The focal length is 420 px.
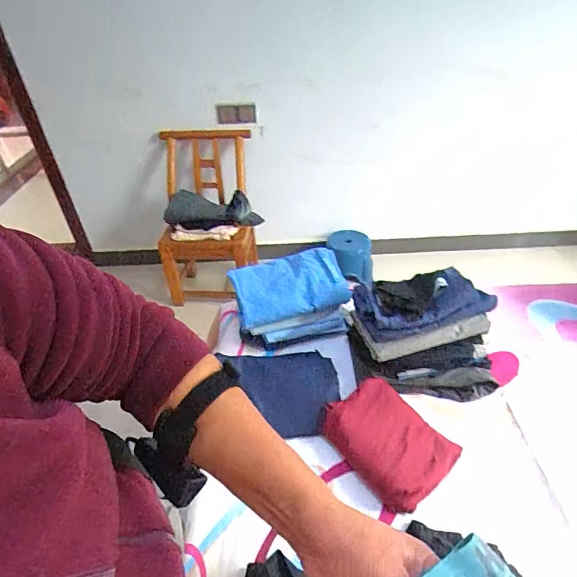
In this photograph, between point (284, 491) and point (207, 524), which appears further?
point (207, 524)

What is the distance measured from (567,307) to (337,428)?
2.364 ft

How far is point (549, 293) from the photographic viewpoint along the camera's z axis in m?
1.146

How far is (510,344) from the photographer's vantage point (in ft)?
3.279

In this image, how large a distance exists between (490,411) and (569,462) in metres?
0.154

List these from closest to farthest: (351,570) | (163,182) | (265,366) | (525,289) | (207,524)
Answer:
(351,570), (207,524), (265,366), (525,289), (163,182)

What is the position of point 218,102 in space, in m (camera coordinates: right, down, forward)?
(-0.291, -0.777, 1.762)

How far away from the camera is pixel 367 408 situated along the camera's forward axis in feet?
2.786

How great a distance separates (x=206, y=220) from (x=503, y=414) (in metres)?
1.285

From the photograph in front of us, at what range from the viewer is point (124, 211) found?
6.090ft

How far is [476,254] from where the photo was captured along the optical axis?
6.620 ft

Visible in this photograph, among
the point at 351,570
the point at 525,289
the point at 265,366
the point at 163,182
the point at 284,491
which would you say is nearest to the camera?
the point at 351,570

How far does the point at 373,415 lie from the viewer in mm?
834

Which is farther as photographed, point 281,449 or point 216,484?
point 216,484

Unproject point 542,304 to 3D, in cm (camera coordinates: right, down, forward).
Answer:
(67.7, 4.3, 112.1)

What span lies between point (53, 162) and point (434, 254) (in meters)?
1.803

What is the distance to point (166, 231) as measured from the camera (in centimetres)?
174.7

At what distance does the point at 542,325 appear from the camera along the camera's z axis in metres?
1.058

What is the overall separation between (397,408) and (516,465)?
229 mm

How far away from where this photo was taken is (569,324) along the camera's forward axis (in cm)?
104.8

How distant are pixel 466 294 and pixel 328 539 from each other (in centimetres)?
70.2

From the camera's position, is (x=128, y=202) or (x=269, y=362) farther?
(x=128, y=202)

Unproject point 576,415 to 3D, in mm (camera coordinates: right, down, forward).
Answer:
(597, 262, 873)
